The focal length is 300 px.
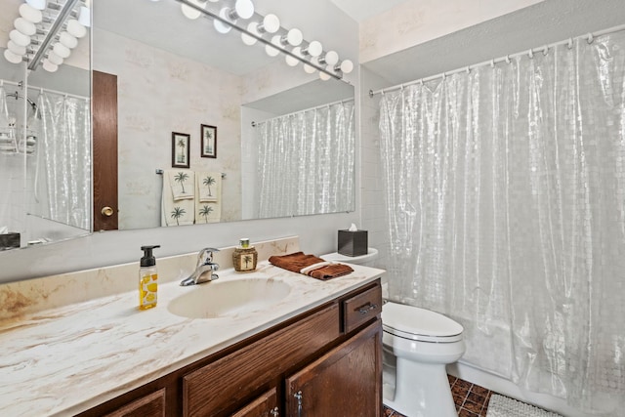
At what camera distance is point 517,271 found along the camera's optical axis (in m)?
1.63

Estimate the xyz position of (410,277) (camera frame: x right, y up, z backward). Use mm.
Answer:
(662, -468, -2020)

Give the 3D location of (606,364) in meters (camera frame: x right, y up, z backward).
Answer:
(1.37, -0.73, -1.39)

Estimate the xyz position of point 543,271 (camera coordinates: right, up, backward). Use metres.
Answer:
(1.19, -0.32, -1.54)

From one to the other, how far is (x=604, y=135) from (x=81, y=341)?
2.08 m

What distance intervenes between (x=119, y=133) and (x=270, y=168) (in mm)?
657

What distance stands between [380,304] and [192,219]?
822 millimetres

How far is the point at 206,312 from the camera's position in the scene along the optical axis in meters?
1.01

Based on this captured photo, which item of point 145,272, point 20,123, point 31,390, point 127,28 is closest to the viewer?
point 31,390

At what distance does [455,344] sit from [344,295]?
0.83 m

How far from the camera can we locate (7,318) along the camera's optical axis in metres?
0.75

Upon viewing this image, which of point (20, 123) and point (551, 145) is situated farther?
point (551, 145)

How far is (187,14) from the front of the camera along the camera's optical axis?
116 cm

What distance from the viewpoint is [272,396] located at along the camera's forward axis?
0.75 metres

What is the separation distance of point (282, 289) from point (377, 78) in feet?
5.99

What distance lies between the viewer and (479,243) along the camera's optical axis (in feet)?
5.81

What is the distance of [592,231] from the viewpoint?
4.58 ft

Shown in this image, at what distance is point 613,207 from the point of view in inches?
53.5

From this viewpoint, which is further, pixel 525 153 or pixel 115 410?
pixel 525 153

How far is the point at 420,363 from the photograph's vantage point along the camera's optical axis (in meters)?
1.56

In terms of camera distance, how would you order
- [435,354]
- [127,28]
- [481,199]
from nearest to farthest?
1. [127,28]
2. [435,354]
3. [481,199]

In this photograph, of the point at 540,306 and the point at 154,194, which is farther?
the point at 540,306

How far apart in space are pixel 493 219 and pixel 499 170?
0.28m
